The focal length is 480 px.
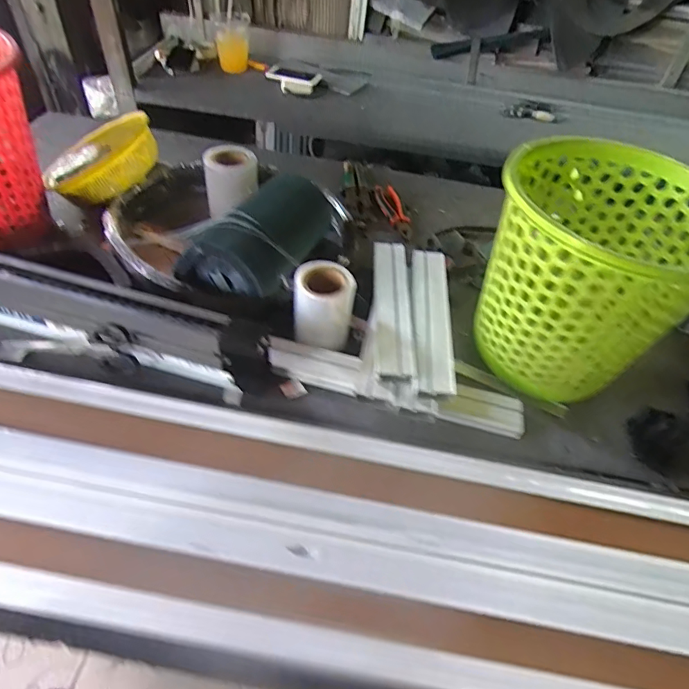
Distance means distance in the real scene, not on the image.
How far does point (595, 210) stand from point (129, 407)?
612mm

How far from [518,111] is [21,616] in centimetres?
167.1

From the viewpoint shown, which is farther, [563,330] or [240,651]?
[563,330]

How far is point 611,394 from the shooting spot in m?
0.62

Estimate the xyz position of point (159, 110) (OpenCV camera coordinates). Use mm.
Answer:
(-456, -578, 1189)

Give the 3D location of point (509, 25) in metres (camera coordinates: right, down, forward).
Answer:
(0.538, -1.042, 1.575)

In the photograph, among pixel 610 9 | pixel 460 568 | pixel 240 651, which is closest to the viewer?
pixel 240 651

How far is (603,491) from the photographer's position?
512 mm

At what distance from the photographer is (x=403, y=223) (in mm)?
838

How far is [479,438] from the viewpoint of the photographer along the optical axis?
572 millimetres

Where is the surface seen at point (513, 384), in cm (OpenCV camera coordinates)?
(21.7, 5.1, 61.7)

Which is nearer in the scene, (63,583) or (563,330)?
(63,583)

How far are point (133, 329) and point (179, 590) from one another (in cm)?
27.3

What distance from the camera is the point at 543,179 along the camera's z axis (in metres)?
0.59

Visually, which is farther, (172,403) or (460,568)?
(172,403)

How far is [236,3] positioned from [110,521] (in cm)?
178.4

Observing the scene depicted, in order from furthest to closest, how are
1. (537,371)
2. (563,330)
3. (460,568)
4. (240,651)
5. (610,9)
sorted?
(610,9) → (537,371) → (563,330) → (460,568) → (240,651)

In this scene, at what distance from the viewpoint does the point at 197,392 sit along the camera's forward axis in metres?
0.58

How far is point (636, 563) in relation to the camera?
0.47m

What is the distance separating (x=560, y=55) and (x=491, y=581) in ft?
5.51

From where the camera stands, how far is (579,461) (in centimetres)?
56.3

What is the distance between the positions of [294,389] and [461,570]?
261mm

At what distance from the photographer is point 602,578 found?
0.46 m
